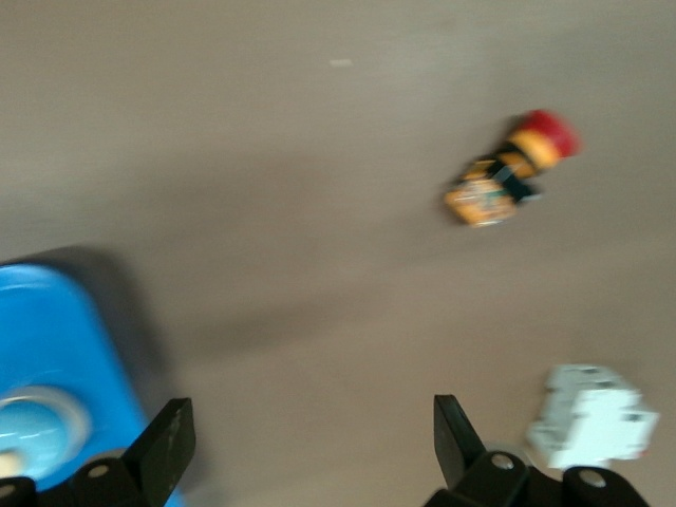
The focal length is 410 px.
How far is it from the surface at (481, 446) over to the surface at (566, 73) in centimetres?

25.2 cm

The surface at (374, 463) and the surface at (566, 73): which is further from the camera?

The surface at (374, 463)

Which one is deeper in the image, the surface at (481, 446) or the surface at (325, 354)?

The surface at (325, 354)

Estimate the camera's range to the surface at (408, 69). Use centimetres.

25.5 cm

hey which is further back, the surface at (332, 461) or the surface at (20, 355)

The surface at (332, 461)

Tell me the distance between the surface at (374, 463) and the surface at (20, 355). Use centimetres.

28.2 cm

Give the 3D distance separating the surface at (332, 461) and the surface at (325, 354). Use centimetres.

10.2 cm

